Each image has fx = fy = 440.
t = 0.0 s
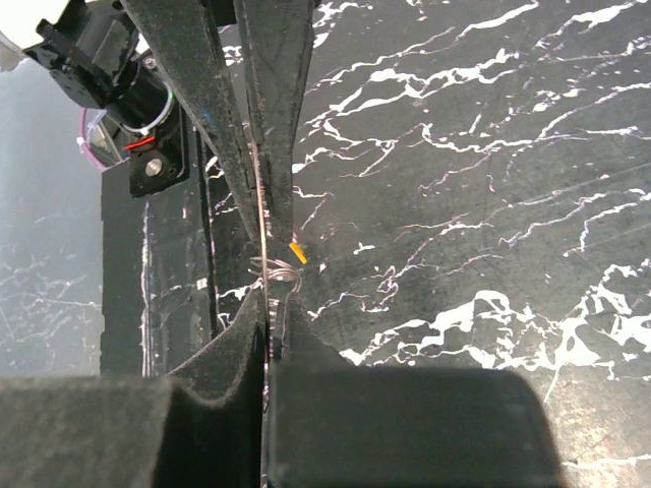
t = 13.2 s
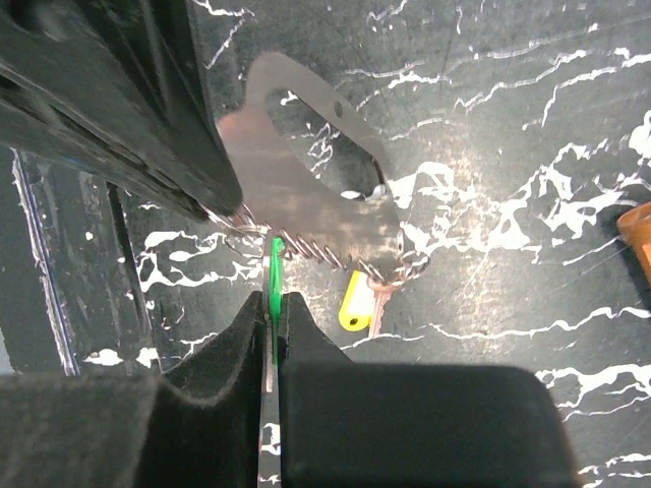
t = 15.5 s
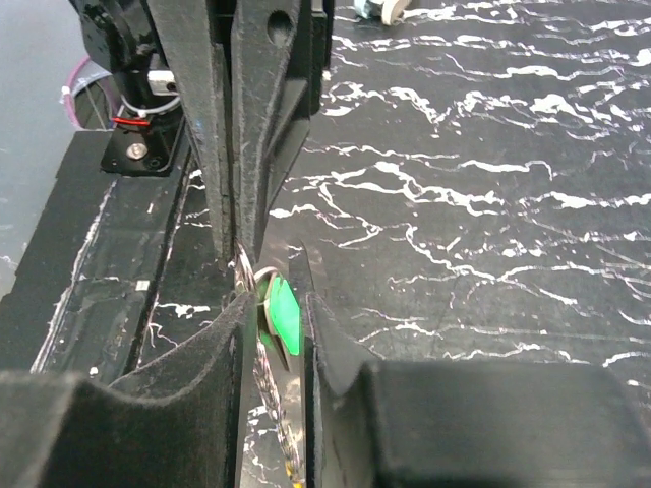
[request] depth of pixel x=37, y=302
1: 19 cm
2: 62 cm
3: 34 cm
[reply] 3: 34 cm
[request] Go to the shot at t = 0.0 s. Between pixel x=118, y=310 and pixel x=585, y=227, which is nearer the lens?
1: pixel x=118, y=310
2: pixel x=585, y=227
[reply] 2: pixel x=585, y=227
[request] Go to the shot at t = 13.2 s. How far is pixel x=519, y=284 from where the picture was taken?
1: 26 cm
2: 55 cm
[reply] 1: 26 cm
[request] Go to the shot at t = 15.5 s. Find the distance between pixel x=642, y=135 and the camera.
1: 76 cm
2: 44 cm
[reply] 2: 44 cm
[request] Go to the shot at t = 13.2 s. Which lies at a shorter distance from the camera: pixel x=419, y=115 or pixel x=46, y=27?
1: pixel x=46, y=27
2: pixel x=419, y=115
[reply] 1: pixel x=46, y=27
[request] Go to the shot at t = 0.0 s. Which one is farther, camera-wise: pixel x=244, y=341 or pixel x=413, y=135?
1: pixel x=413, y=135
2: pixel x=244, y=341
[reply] 1: pixel x=413, y=135
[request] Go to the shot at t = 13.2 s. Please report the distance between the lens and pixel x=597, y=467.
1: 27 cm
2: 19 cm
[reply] 1: 27 cm
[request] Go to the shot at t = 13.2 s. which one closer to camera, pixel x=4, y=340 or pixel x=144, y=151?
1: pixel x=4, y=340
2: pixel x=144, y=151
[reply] 2: pixel x=144, y=151
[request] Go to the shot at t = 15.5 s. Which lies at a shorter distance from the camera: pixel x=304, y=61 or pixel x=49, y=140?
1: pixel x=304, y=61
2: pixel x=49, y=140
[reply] 1: pixel x=304, y=61
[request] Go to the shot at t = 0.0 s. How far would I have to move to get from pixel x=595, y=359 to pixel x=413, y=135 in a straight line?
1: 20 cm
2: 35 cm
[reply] 1: 20 cm
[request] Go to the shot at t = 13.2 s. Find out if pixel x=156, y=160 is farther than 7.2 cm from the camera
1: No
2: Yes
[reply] 2: Yes
